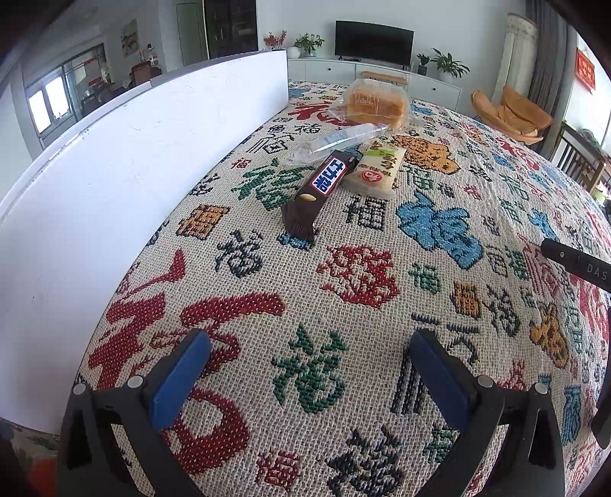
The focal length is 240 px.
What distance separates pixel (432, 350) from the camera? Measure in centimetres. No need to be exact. 8 centimetres.
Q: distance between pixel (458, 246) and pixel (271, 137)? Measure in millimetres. 233 millimetres.
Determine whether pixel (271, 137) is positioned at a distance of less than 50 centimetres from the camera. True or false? True.
